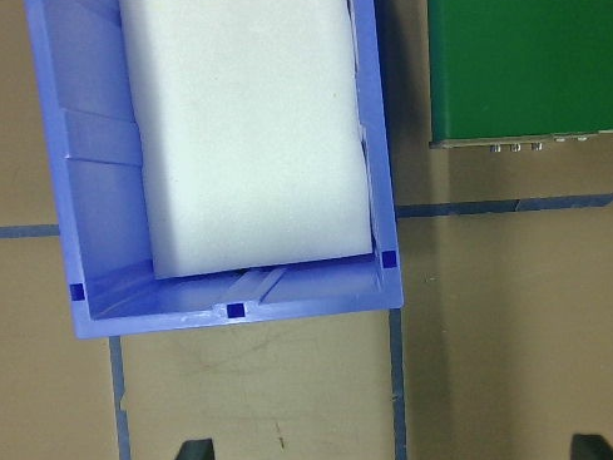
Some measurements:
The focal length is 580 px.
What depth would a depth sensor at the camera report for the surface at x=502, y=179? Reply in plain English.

About 46.2 cm.

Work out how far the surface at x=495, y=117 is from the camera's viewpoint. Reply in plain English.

It's 39.1 cm away.

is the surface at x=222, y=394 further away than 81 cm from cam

No

